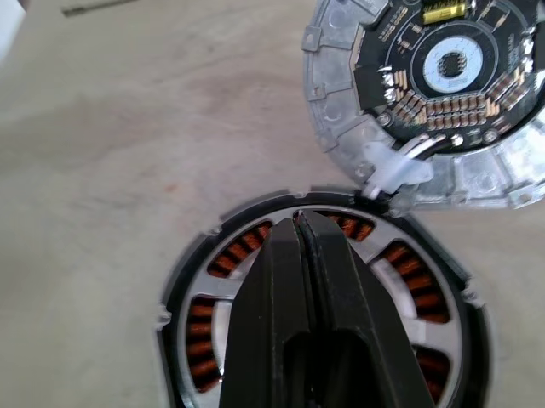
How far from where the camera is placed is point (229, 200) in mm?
158

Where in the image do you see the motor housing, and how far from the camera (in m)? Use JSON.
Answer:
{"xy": [180, 299], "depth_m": 0.118}

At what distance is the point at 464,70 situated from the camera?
0.097 m

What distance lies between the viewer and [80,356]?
12.5cm

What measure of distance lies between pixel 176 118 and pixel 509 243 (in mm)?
184

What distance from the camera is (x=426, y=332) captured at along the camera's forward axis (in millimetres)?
98

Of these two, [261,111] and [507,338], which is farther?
[261,111]

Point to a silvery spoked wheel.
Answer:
(380, 273)

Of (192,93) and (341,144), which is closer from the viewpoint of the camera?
(341,144)

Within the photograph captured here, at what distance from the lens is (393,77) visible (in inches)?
4.13

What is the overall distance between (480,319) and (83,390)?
133 millimetres

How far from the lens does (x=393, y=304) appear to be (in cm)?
6.3

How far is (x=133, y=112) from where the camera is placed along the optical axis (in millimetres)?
227

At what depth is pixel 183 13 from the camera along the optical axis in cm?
32.6

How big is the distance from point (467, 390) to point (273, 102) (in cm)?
16.2

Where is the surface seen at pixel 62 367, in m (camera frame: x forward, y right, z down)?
(0.124, -0.077, 0.061)

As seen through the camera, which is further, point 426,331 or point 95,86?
point 95,86

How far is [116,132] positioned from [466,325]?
214mm

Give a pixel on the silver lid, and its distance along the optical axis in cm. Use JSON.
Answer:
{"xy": [339, 105], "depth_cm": 11.3}

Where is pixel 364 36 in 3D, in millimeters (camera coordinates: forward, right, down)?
(106, 31, -54)
